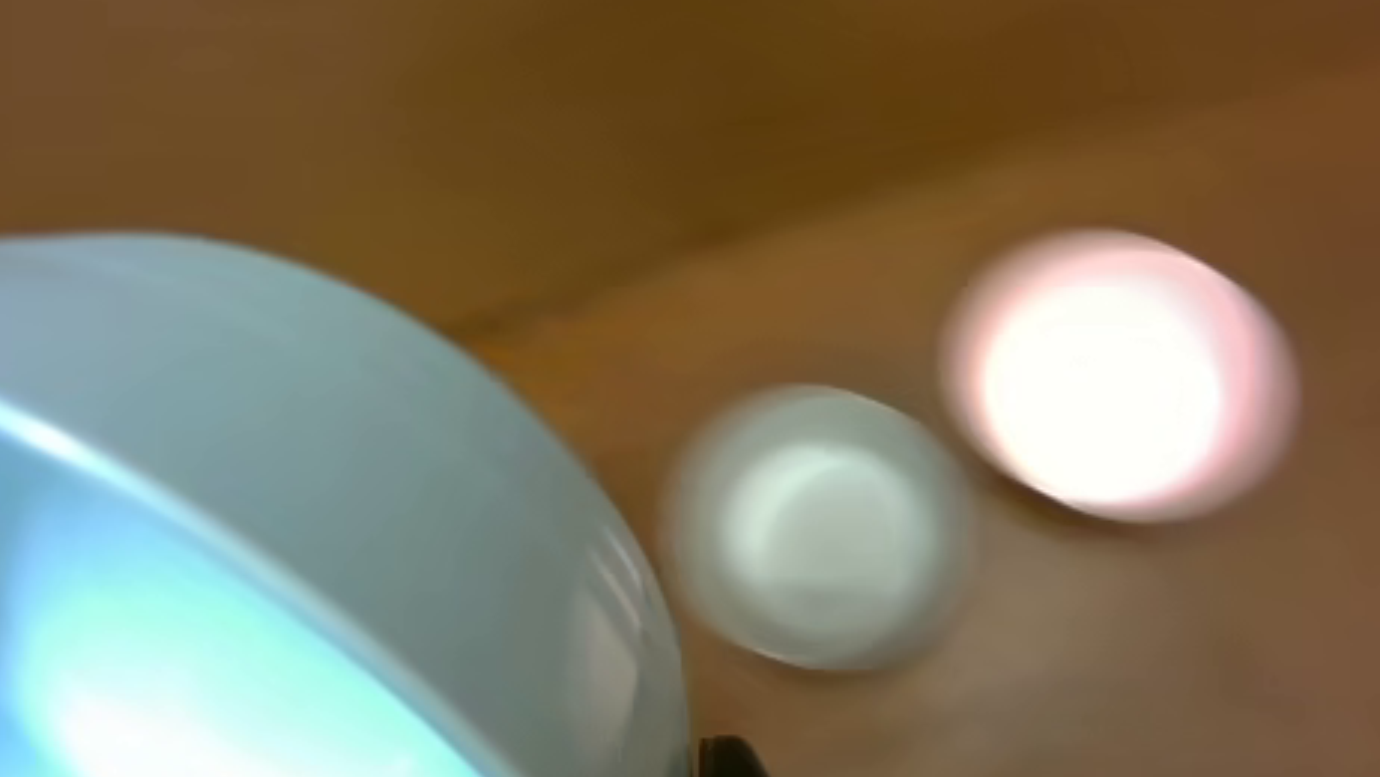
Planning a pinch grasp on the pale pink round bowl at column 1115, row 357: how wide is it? Looks like 0.154 meters.
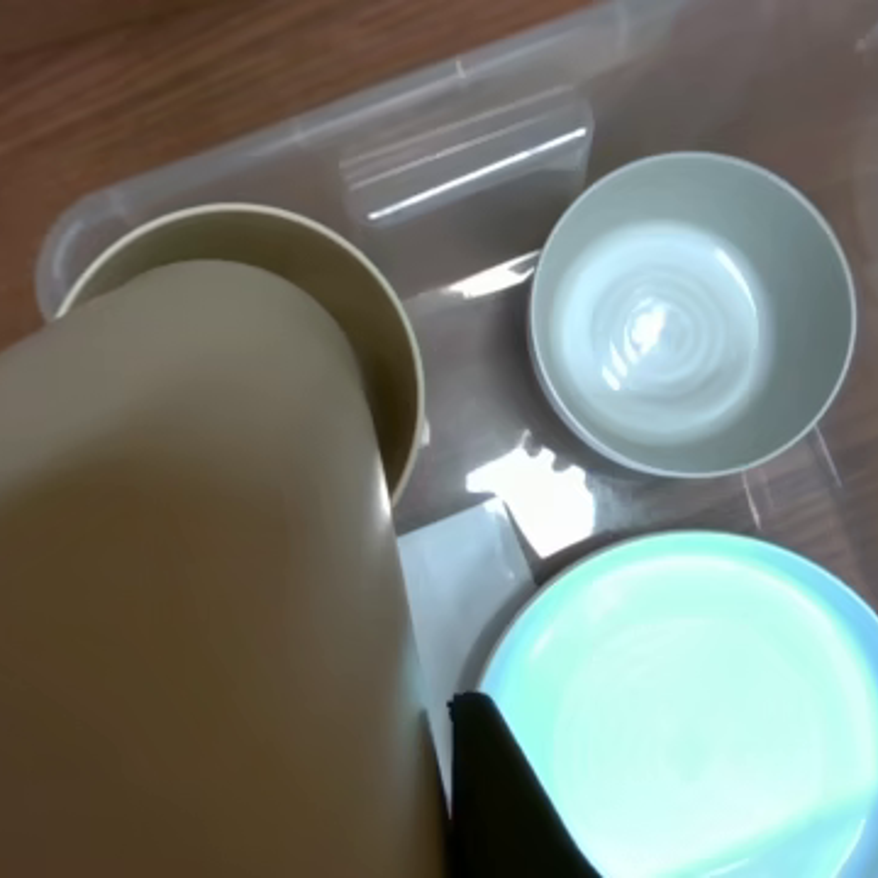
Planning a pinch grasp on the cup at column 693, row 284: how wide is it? Looks like 0.121 meters.
